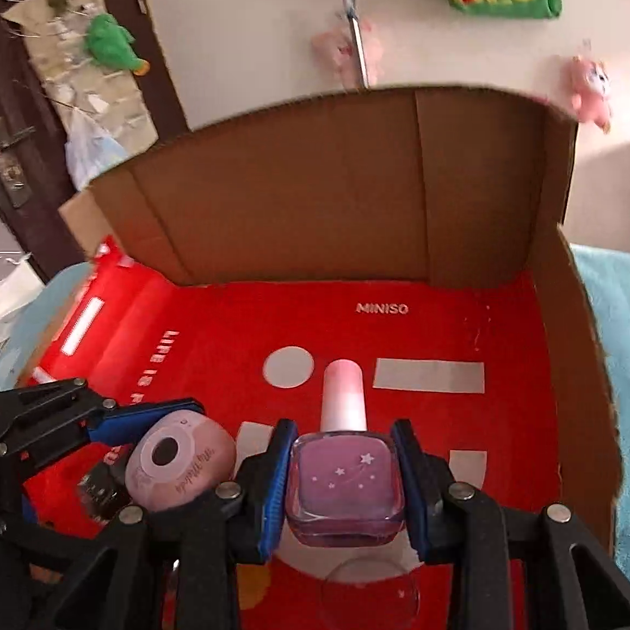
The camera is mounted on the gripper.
A gripper closing on the nail polish bottle at (343,498) needs an opening of about 33mm.
The distance from the camera to the nail polish bottle at (343,498) comes out to 87mm.
The distance from the camera to the red-floored brown cardboard box comes out to 165mm.
